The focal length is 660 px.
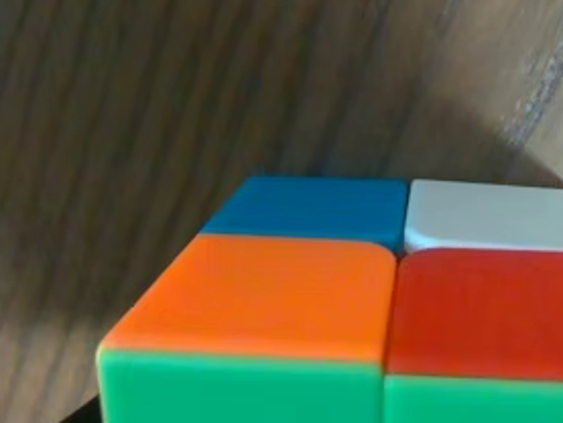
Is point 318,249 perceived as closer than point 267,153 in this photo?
Yes

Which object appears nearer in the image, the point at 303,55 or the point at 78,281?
the point at 303,55

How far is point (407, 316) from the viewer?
6.4cm

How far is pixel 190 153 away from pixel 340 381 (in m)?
0.055

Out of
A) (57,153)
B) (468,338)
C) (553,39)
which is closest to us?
(468,338)

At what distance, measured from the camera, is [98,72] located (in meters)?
0.104

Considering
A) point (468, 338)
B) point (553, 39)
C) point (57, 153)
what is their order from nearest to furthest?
point (468, 338) → point (553, 39) → point (57, 153)

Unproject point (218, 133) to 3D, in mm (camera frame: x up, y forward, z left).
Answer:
(12, 103, 9)

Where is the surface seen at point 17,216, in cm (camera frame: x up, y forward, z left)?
(0.0, 11.6, 4.2)

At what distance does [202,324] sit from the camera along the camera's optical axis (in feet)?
0.211

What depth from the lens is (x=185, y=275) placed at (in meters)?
0.073

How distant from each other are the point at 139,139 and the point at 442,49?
0.048 metres

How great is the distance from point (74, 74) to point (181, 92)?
1.7 centimetres

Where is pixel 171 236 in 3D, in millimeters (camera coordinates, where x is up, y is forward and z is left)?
(-4, 111, 17)

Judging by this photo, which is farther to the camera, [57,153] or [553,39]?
[57,153]

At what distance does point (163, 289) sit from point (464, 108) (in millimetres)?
49

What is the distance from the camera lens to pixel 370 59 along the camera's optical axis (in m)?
0.093

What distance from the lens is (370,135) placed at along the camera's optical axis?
9.7 centimetres

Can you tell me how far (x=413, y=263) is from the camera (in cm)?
7.4

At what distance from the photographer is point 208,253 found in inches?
3.08

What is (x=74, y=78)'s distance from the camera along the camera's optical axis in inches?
4.14

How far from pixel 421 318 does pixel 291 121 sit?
4.4 centimetres

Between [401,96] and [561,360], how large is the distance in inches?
1.91
